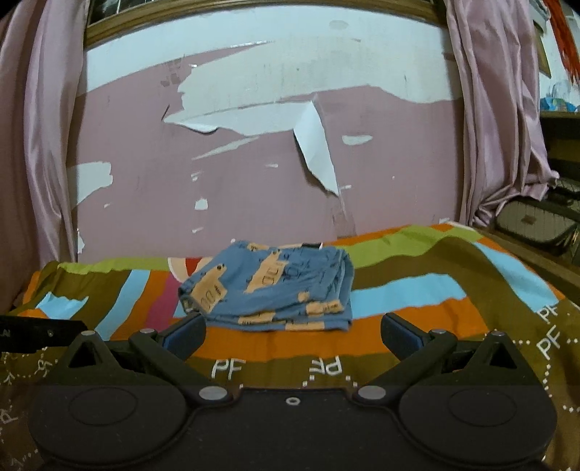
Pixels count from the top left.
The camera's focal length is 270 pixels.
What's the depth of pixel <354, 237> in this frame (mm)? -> 522 mm
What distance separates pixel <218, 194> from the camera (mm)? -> 513 mm
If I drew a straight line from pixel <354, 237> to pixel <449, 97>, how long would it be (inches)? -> 16.9 in
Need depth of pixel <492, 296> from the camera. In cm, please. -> 28.1 cm
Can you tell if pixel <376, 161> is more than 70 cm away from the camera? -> no
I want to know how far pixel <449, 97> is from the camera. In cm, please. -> 50.1 cm
